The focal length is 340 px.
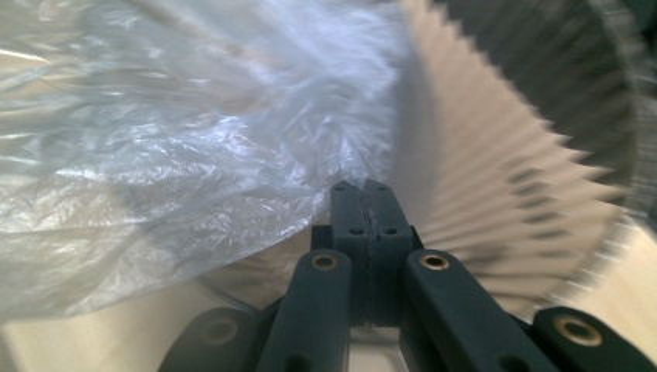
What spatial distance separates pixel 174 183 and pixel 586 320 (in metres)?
0.175

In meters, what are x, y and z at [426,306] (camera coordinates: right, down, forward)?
(0.019, 0.023, 0.063)

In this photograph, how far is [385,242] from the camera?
83 mm

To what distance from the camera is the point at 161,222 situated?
0.177 meters

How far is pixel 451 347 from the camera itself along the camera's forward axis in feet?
0.177

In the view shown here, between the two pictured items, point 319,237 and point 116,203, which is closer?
point 319,237

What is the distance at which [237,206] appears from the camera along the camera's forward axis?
7.02 inches

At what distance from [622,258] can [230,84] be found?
0.449m

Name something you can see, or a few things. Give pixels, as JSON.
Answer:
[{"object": "film", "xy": [194, 140]}]

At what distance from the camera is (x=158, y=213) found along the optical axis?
0.177 meters

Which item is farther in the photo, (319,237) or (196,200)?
(196,200)

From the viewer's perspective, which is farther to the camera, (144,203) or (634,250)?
(634,250)

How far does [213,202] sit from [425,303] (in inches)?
5.49

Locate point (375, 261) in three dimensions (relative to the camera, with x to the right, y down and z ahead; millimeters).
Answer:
(12, 19, 83)

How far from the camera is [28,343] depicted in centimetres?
30.0

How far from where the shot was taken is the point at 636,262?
37.5 cm

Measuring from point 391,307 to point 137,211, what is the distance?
0.150 m

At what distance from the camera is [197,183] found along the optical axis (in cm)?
17.9
